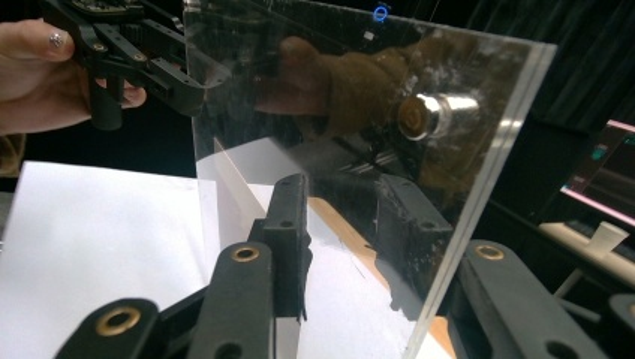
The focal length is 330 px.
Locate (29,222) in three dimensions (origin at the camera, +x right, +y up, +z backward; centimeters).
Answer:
(-34.2, -5.1, -38.4)

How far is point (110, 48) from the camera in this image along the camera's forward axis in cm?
21.2

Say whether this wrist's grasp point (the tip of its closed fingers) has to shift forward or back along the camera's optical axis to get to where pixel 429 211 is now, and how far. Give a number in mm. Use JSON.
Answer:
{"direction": "back", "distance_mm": 45}

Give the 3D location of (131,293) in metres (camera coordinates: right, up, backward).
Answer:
(-0.203, -0.126, -0.354)

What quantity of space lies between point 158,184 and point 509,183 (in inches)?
73.40

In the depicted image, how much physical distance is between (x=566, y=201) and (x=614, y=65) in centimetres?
83.7

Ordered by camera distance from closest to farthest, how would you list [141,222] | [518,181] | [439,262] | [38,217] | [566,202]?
[439,262], [38,217], [141,222], [566,202], [518,181]

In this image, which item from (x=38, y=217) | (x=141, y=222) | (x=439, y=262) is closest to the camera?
(x=439, y=262)

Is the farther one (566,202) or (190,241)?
(566,202)

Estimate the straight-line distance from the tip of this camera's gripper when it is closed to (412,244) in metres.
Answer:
0.04

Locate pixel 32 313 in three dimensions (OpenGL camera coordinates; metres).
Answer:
(-0.260, -0.123, -0.296)

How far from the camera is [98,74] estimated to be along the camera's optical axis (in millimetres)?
210

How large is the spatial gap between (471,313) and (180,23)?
11.64 inches

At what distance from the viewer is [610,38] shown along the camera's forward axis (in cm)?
164.6

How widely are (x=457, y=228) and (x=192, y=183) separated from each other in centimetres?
60.6

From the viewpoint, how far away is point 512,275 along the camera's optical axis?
0.06 metres

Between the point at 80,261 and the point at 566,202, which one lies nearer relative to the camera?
the point at 80,261

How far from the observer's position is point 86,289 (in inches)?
13.28

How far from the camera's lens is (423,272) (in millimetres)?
70

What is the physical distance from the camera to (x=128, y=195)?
19.78 inches

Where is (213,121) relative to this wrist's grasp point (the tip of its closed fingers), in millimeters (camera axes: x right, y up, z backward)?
(-79, 45, -107)

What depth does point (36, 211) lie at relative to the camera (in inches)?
15.89

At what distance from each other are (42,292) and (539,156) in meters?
2.05

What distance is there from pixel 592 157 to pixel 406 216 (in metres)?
1.60

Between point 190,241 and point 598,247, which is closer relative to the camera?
point 190,241

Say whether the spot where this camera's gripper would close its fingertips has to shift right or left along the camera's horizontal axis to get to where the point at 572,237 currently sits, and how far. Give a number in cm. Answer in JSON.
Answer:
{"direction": "right", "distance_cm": 87.9}

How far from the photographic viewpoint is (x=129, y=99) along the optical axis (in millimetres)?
305
